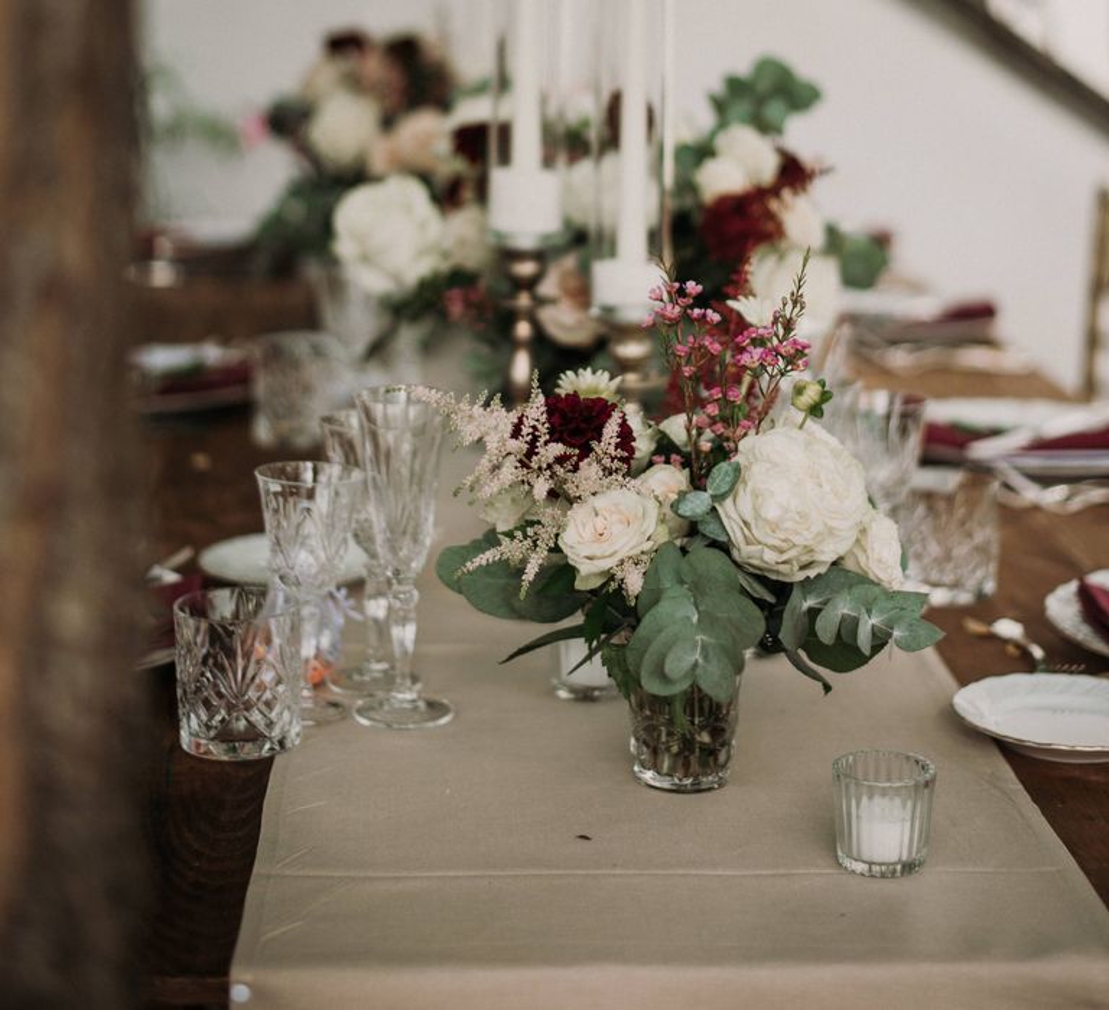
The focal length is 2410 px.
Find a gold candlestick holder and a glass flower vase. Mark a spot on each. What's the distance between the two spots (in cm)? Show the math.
Gold candlestick holder: pixel (523, 316), depth ≈ 210.4 cm
Glass flower vase: pixel (683, 739), depth ≈ 143.8 cm
Gap across the image ≈ 32.2 cm
Depth gap = 210.4 - 143.8 = 66.6 cm
Straight-line distance = sqrt(gap across the image^2 + depth gap^2) = sqrt(32.2^2 + 66.6^2) = 74.0 cm
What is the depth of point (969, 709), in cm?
155.4
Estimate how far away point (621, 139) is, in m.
1.873
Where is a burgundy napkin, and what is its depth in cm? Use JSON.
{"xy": [207, 378], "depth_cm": 249.7}
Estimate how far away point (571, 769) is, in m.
1.476
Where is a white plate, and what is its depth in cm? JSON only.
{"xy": [257, 557], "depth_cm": 184.1}
